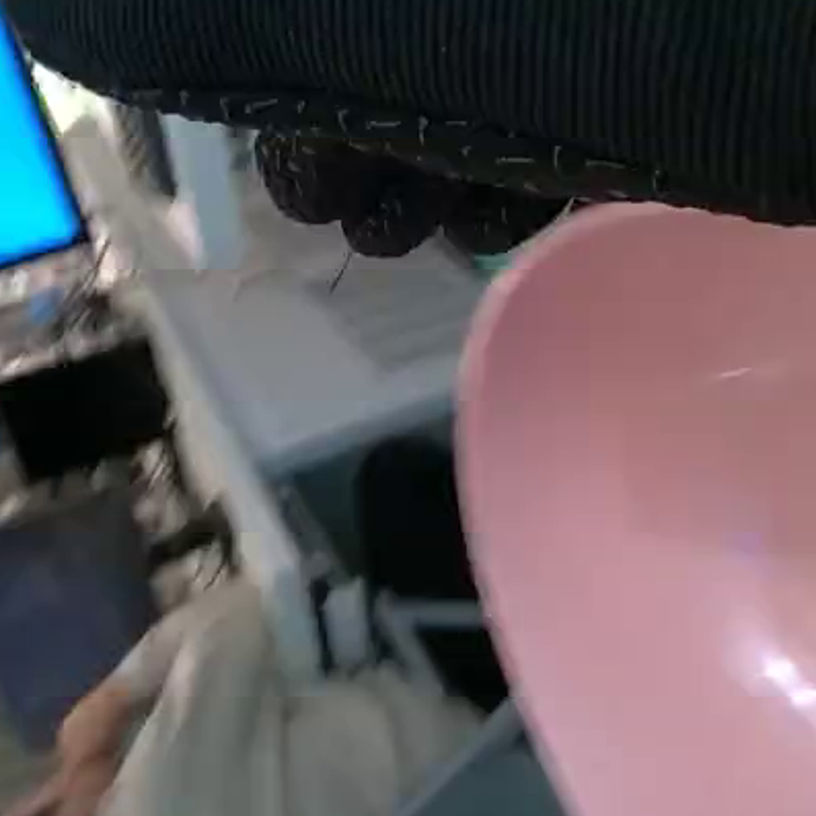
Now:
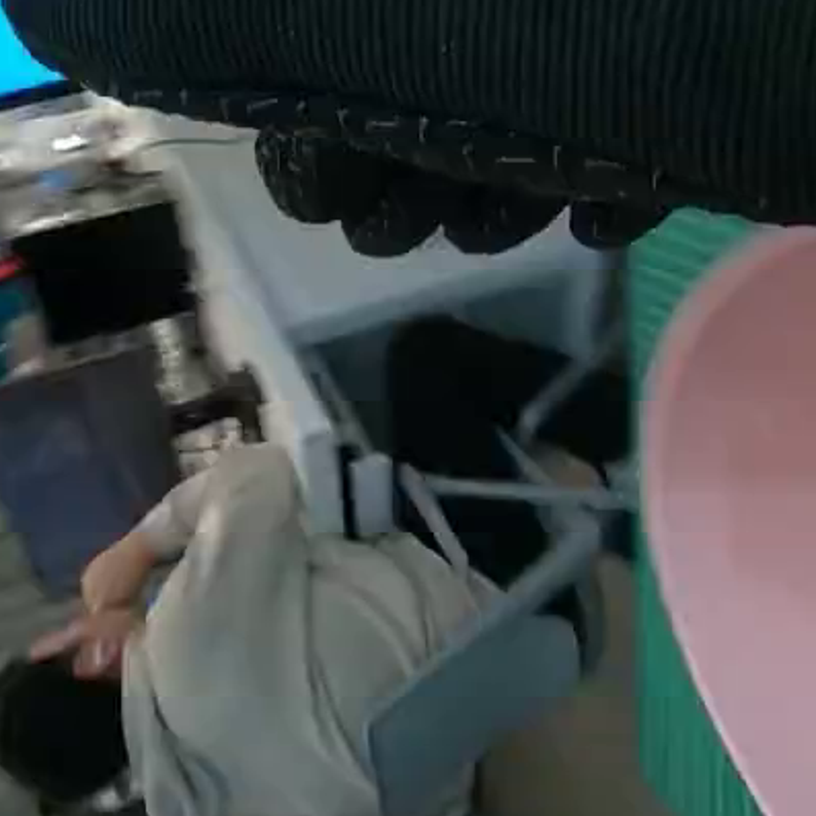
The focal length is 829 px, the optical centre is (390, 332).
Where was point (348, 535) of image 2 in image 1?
[324, 667]
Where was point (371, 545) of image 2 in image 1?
[347, 678]
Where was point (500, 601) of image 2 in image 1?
[479, 730]
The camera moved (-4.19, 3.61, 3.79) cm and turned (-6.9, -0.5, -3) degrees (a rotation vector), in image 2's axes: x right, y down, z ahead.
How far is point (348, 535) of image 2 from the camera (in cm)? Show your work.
Match in image 1: (324, 667)
Lens distortion: small
Without the rotation = (324, 667) rotated by (6.9, 0.5, 3) degrees = (320, 552)
Shift in x = 320 - 348 = -28 px
Pixels from centre = 320 - 390 = -70 px
Depth = (focal length × move right - pixels from centre × move ahead) / shift = (829 × (-4.19) - (-70) × 3.79) / (-28) = (-3473.51 - (-265.3)) / (-28) = -3208.21 / (-28) = 114.6 cm
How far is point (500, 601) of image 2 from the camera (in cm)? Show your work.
Match in image 1: (479, 730)
Lens distortion: small
Without the rotation = (479, 730) rotated by (6.9, 0.5, 3) degrees = (464, 618)
Shift in x = 464 - 500 = -36 px
Pixels from centre = 464 - 390 = 74 px
Depth = (focal length × move right - pixels from centre × move ahead) / shift = (829 × (-4.19) - 74 × 3.79) / (-36) = (-3473.51 - 280.46) / (-36) = -3753.97 / (-36) = 104.3 cm
